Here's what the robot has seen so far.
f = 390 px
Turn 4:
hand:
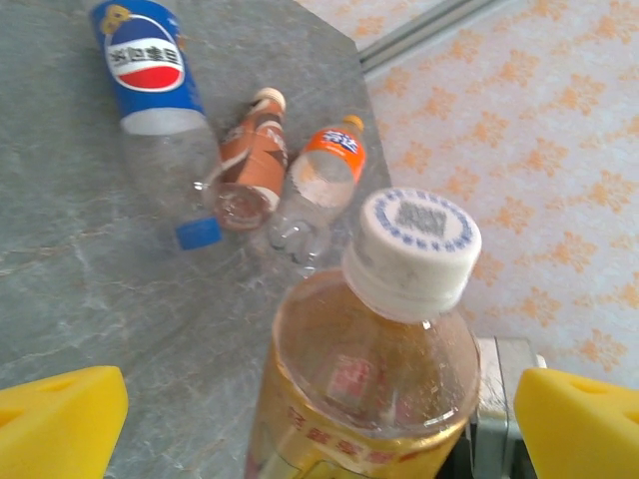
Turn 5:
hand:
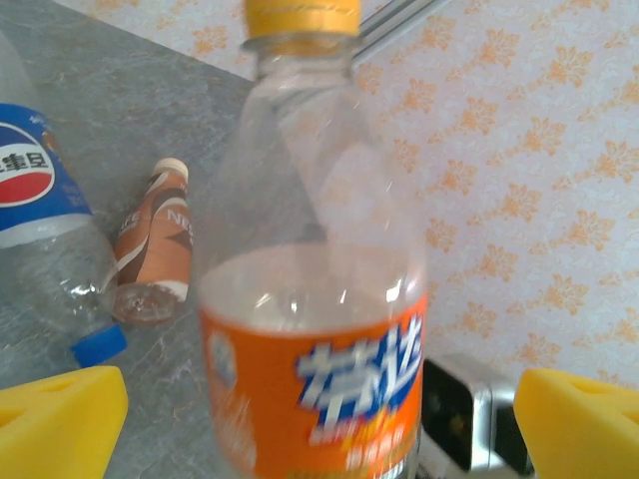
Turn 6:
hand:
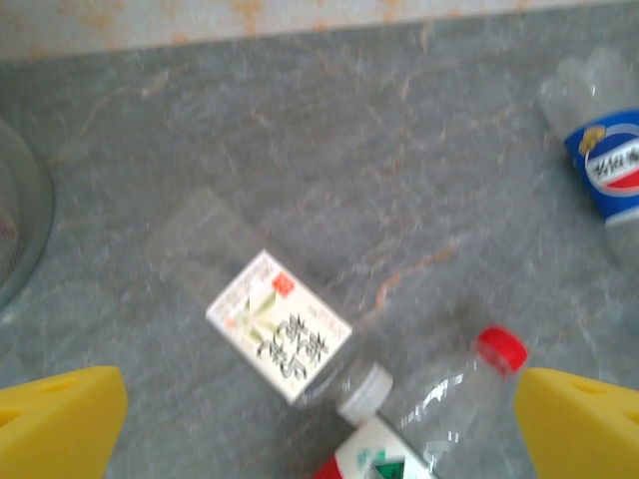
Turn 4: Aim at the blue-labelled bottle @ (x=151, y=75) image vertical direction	up
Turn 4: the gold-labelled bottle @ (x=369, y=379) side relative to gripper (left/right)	right
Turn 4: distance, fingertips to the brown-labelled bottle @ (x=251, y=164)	0.232 m
